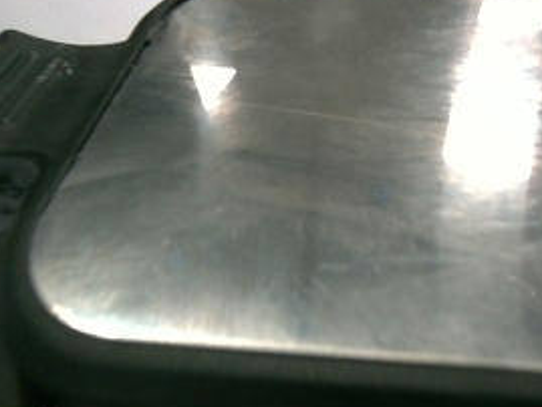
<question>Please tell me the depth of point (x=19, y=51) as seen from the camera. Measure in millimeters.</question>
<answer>65 millimeters.</answer>
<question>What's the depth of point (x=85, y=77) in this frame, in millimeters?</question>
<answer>57 millimeters.</answer>
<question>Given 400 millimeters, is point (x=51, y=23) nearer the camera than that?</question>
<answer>Yep.</answer>
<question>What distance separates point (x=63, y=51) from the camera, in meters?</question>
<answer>0.061 meters.</answer>
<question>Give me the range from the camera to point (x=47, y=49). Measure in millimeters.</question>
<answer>62 millimeters.</answer>
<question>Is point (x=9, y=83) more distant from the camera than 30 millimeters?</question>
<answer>Yep.</answer>
